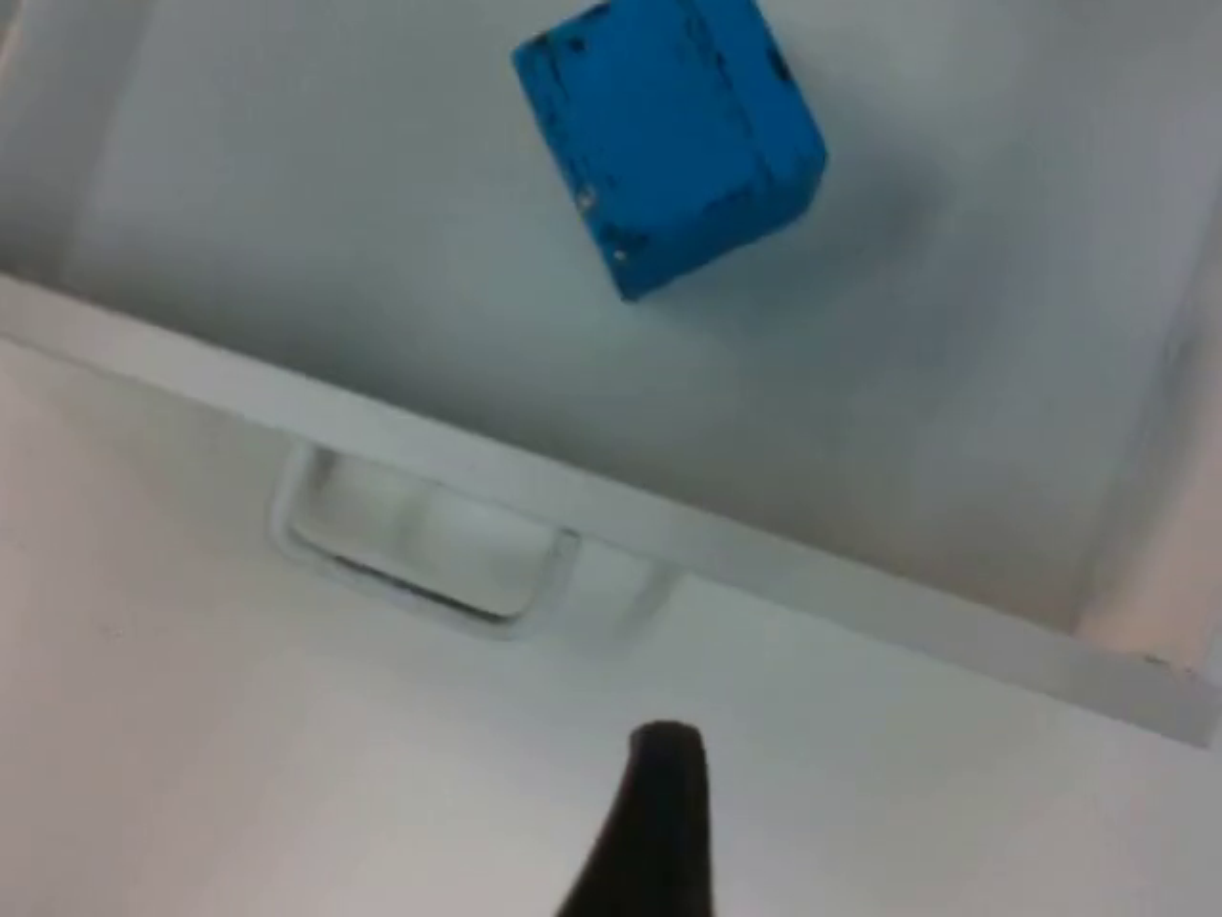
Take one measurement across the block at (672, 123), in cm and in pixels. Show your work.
Physical size: about 5.0 cm
Edge pixels: (564, 178), (788, 66)
Size in pixels = sqrt((788 - 564)^2 + (178 - 66)^2) = 250 px
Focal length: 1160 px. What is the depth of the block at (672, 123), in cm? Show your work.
Distance from the camera = focal length * physical size / size in pixels = 1160 * 5.0 / 250 = 23.2 cm
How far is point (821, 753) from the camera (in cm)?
27.3
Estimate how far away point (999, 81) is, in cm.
29.9
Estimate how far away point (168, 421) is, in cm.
28.7
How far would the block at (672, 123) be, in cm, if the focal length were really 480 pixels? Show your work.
Distance from the camera = focal length * physical size / size in pixels = 480 * 5.0 / 250 = 9.6 cm
